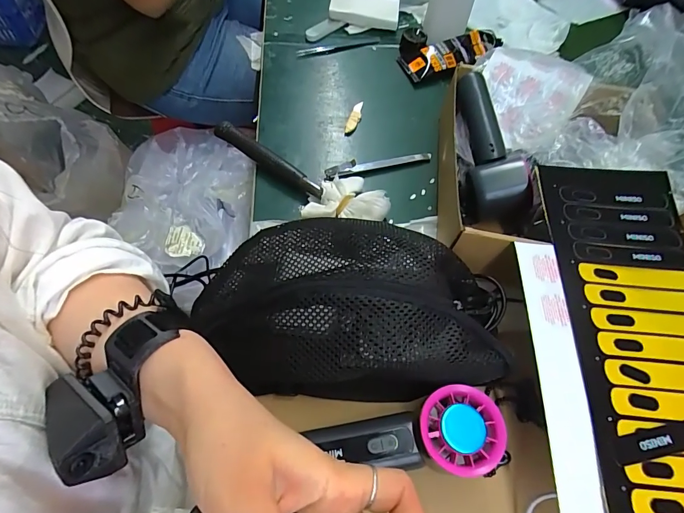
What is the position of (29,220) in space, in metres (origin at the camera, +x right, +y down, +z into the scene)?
(-0.201, -0.023, 0.246)

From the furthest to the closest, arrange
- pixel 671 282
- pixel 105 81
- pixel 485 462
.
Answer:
1. pixel 105 81
2. pixel 671 282
3. pixel 485 462

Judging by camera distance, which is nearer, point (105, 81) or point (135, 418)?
point (135, 418)

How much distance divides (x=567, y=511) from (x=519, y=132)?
35.8 centimetres

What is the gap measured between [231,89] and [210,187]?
0.617 ft

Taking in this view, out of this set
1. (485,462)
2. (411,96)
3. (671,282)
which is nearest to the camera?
(485,462)

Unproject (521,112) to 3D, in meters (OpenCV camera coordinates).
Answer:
(0.201, -0.161, 0.429)

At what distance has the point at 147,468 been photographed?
0.317 meters

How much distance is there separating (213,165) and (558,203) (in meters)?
0.622

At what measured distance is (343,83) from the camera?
509 millimetres

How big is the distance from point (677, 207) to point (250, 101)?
660mm

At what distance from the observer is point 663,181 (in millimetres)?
344

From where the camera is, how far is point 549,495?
0.775 feet

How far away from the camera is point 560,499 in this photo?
0.764 feet

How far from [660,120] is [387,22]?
370 mm

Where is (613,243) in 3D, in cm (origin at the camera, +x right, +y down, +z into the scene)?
(22.6, -1.1, 31.9)

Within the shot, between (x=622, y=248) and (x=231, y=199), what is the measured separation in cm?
61.6

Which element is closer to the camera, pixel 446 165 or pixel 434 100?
pixel 446 165

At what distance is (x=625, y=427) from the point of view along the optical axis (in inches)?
9.86

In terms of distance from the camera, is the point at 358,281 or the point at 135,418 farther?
the point at 358,281

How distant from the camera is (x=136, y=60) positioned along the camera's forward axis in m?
0.652

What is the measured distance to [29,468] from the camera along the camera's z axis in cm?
19.2

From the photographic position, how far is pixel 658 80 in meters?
0.378
